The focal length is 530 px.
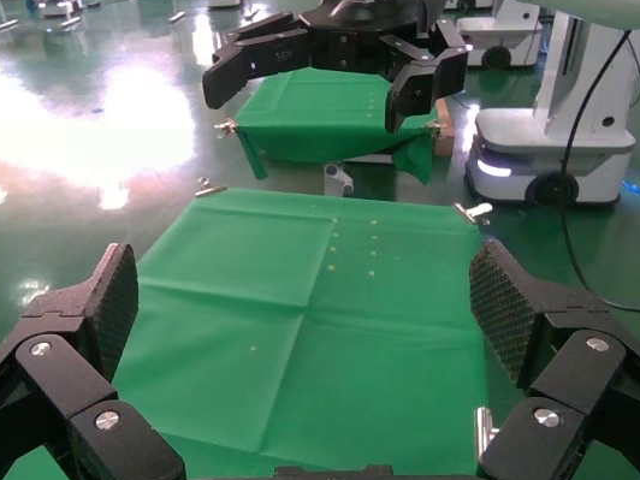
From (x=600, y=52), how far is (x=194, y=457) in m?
1.85

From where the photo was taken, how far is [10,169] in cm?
259.1

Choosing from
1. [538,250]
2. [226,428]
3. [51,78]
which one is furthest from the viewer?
[51,78]

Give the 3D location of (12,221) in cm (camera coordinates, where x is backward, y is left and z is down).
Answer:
(-219.2, 136.2, -7.9)

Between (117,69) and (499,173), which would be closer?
(499,173)

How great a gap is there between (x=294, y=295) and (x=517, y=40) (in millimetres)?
3324

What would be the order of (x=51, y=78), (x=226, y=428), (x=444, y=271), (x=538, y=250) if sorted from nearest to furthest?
1. (x=226, y=428)
2. (x=444, y=271)
3. (x=538, y=250)
4. (x=51, y=78)

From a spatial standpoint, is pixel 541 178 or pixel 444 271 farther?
pixel 541 178

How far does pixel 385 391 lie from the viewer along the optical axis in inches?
27.66

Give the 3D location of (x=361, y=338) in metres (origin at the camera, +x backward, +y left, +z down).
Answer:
(-0.778, -0.059, 0.144)

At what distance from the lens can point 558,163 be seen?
6.830 feet

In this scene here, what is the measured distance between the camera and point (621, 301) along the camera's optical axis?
175.3 cm

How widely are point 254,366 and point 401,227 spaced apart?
0.43 meters

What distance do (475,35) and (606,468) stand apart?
2.99 metres

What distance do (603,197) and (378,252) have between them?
5.259 ft

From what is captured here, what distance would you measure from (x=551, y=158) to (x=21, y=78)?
3.66 metres

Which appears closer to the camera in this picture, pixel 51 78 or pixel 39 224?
pixel 39 224

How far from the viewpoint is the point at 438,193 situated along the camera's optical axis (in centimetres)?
238.4

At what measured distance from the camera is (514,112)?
7.505 ft

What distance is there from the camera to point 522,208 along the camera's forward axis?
2.20 metres

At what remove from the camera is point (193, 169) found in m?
2.63

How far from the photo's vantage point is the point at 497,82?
3507 millimetres

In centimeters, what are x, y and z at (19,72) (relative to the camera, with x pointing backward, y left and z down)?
(-382.4, 233.2, -130.2)
